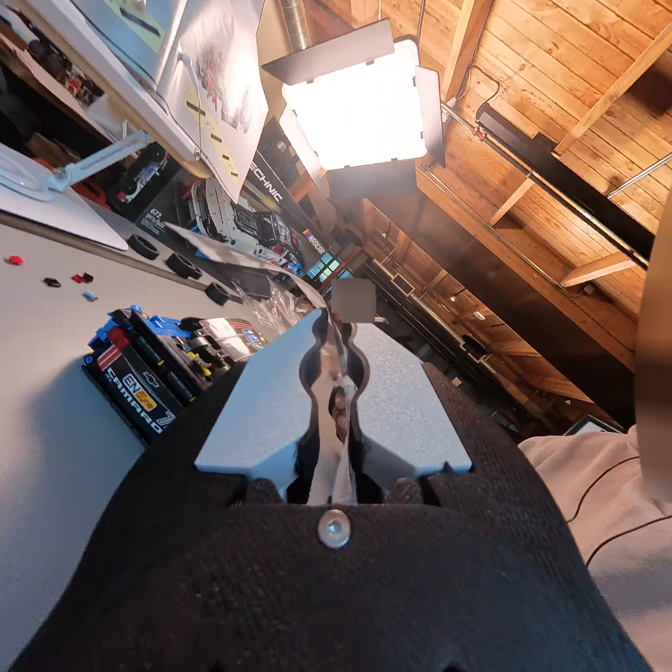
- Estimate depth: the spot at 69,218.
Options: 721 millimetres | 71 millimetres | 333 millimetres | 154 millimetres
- 333 millimetres
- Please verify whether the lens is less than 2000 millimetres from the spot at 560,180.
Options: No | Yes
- No
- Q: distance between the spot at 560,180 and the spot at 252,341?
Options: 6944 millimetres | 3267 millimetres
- 3267 millimetres
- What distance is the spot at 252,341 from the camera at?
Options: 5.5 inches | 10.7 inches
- 10.7 inches
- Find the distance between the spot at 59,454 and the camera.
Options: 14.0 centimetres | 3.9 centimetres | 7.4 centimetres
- 14.0 centimetres
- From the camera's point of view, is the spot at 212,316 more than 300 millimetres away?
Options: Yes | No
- Yes
